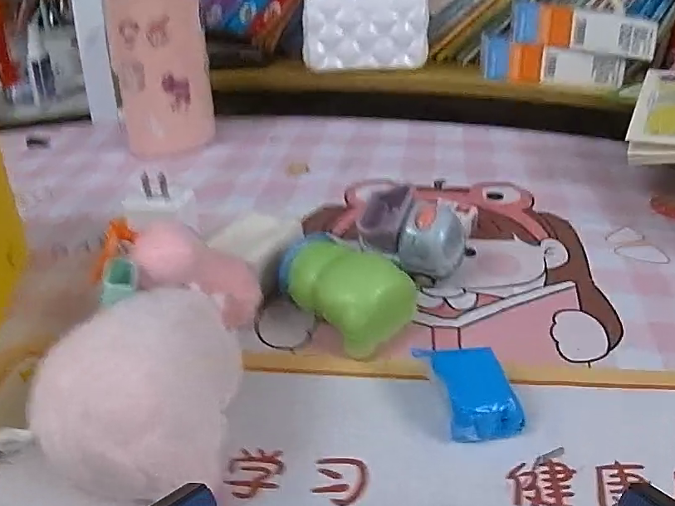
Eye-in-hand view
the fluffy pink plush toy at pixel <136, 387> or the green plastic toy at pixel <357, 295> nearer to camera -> The fluffy pink plush toy is in front.
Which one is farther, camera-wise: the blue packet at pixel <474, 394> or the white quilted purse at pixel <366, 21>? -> The white quilted purse.
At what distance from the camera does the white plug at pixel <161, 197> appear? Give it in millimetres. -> The camera is 352 millimetres from the white plug at pixel <161, 197>.
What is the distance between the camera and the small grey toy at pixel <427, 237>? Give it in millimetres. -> Depth: 342 millimetres.
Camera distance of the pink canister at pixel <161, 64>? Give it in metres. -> The camera is 0.463 metres from the pink canister at pixel <161, 64>.
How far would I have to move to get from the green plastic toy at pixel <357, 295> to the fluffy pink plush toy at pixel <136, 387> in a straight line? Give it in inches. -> I'd say 5.1 inches.
